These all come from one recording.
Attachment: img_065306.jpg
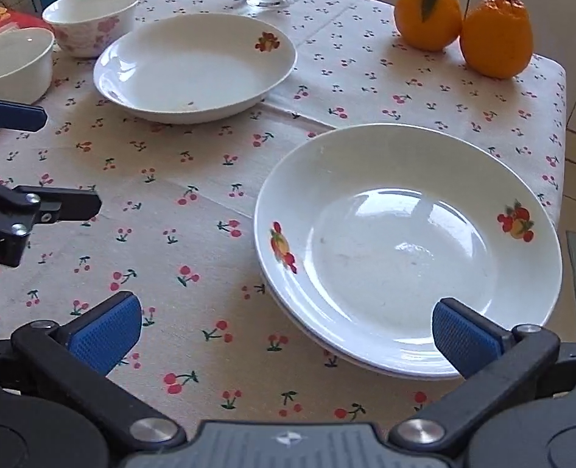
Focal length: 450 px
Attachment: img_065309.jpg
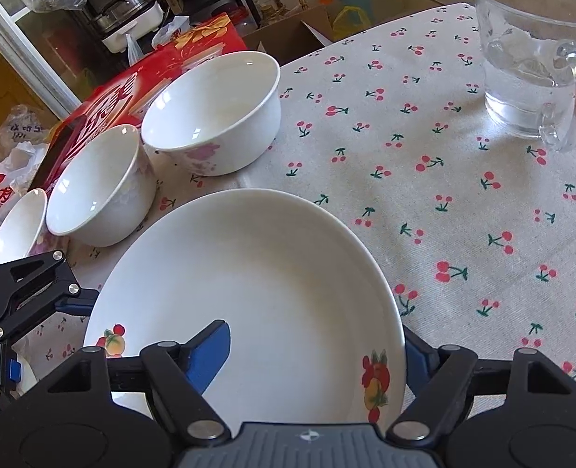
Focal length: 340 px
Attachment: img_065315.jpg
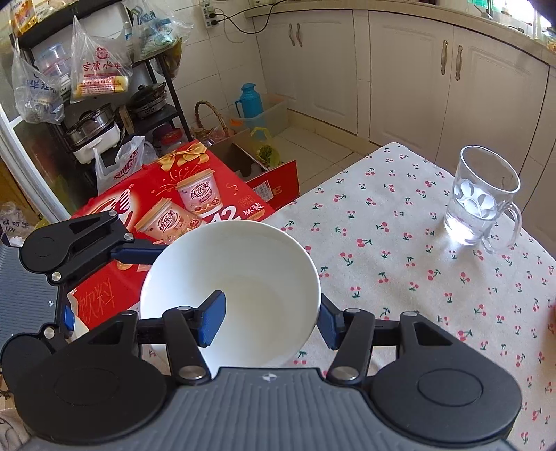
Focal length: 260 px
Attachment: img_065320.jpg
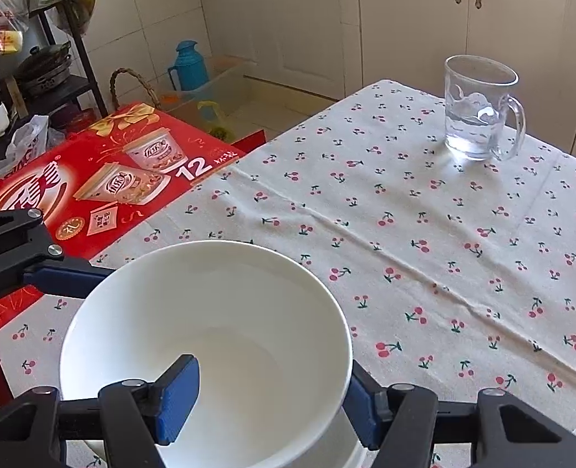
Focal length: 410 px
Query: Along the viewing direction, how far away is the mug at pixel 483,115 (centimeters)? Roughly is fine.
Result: ~38 centimeters
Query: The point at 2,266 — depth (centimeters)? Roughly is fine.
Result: ~15 centimeters
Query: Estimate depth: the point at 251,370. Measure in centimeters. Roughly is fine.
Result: ~16 centimeters
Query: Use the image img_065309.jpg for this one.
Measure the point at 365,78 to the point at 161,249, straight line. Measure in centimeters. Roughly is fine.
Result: ~21 centimeters
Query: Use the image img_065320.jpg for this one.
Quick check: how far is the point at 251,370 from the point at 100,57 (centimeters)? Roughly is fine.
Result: ~170 centimeters
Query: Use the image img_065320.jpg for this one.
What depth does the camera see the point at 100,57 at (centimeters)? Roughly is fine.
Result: ~147 centimeters
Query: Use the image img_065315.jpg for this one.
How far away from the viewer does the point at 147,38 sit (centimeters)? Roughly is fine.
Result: ~70 centimeters
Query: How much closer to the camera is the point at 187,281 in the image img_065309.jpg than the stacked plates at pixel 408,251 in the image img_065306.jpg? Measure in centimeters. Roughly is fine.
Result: 9 centimeters
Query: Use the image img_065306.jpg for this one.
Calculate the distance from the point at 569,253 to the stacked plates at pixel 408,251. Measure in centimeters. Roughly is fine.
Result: ~92 centimeters
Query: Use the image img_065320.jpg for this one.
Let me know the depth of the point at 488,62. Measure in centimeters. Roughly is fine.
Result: ~39 centimeters
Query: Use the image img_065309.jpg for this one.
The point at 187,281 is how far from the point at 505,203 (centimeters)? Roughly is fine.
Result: ~19 centimeters
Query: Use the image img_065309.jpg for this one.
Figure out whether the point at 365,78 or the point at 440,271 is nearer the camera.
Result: The point at 440,271
